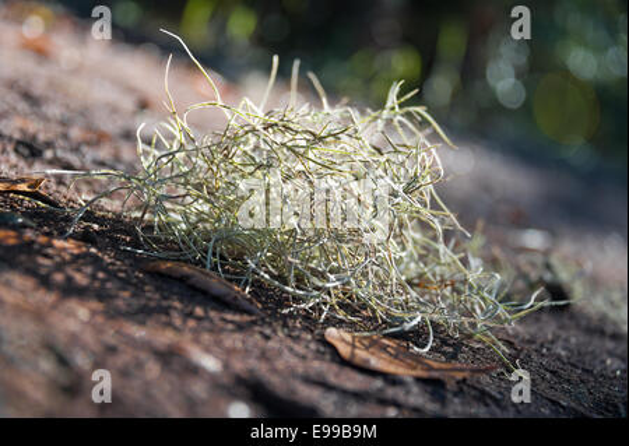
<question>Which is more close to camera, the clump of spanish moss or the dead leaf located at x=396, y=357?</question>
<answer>The dead leaf.</answer>
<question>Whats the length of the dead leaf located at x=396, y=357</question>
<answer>0.058 m.</answer>
